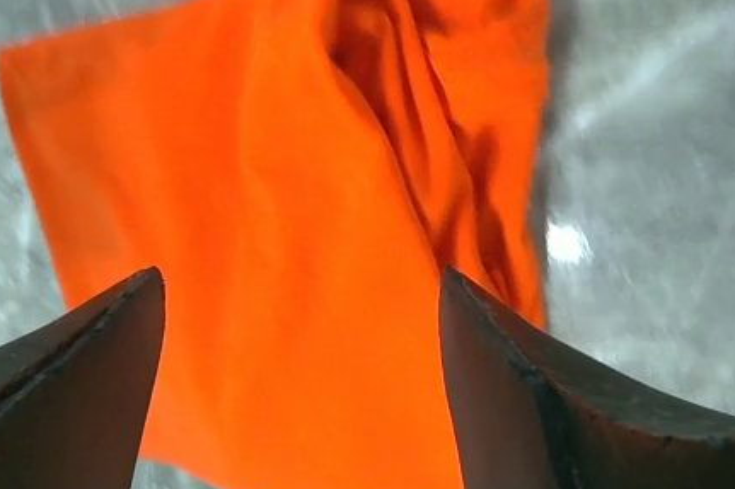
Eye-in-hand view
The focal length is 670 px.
whats the distance gripper tips -> the orange cloth seen at (295, 143) around 7.6 centimetres
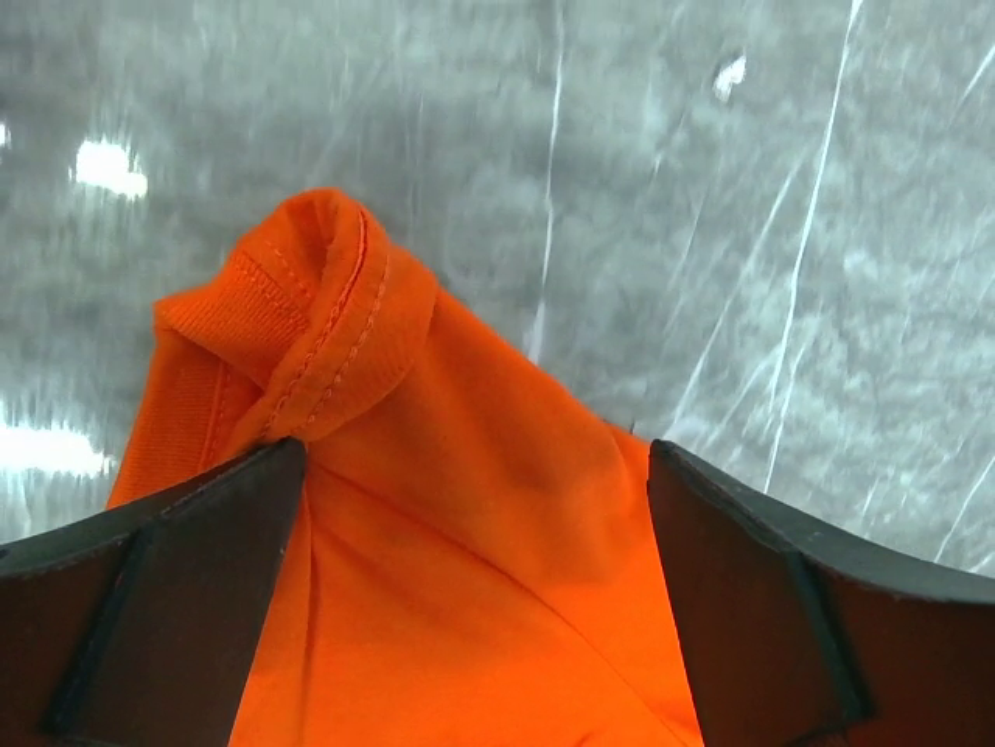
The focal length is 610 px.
whats the distance gripper tips -> the orange cloth seen at (471, 598) around 5.4 centimetres
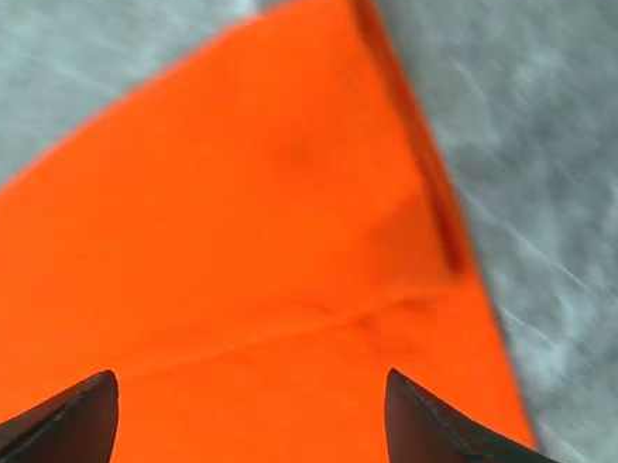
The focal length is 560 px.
whats the distance gripper tips -> the orange cloth seen at (246, 242) around 8.9 centimetres
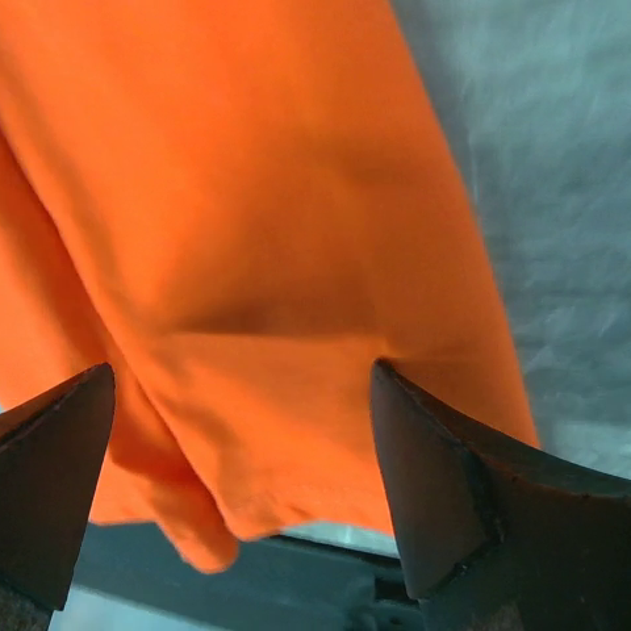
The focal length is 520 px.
whats the distance gripper tips -> the orange cloth seen at (203, 196) around 5.2 centimetres
